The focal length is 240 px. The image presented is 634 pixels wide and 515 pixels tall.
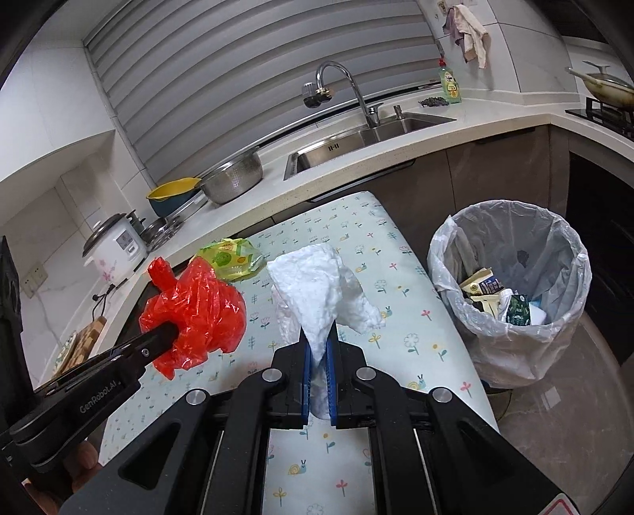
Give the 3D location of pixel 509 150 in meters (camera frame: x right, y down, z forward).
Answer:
(0.593, -0.360, 0.528)

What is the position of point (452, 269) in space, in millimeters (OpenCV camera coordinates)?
(212, 5, 351)

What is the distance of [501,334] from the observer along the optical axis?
0.197 metres

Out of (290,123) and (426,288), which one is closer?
(426,288)

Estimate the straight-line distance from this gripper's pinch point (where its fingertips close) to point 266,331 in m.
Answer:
0.233

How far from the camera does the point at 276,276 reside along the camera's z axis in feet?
0.390

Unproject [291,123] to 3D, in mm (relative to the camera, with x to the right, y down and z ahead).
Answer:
(-127, -664, 1000)

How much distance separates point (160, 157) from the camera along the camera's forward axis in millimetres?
1000

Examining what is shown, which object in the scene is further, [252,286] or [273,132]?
[273,132]

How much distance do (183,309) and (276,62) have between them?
115.3 cm

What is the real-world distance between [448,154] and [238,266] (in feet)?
1.965

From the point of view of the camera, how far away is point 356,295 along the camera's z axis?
12.9 centimetres

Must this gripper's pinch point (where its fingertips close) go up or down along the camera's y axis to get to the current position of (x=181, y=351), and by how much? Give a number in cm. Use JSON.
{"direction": "down", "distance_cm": 2.1}

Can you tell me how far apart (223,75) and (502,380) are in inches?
53.45

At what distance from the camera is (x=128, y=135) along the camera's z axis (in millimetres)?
881

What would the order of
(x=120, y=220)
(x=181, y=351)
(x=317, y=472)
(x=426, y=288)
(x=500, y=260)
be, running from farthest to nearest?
(x=120, y=220), (x=500, y=260), (x=426, y=288), (x=317, y=472), (x=181, y=351)

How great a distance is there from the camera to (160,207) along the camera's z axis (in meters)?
0.897

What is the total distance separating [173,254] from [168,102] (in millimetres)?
841

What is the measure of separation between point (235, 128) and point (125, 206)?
0.795 meters

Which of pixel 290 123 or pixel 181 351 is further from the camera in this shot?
pixel 290 123

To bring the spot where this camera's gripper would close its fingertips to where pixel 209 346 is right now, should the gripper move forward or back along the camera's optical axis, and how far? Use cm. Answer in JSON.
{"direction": "forward", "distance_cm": 1.9}

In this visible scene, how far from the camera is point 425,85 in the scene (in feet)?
2.949

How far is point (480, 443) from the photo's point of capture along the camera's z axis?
0.043m

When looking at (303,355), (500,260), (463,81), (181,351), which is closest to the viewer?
(303,355)

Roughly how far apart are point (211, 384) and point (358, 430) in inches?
8.76

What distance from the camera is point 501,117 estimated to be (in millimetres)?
485

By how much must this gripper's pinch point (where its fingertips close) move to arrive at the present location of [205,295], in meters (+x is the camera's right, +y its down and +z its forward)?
(-0.080, -0.016, 0.028)
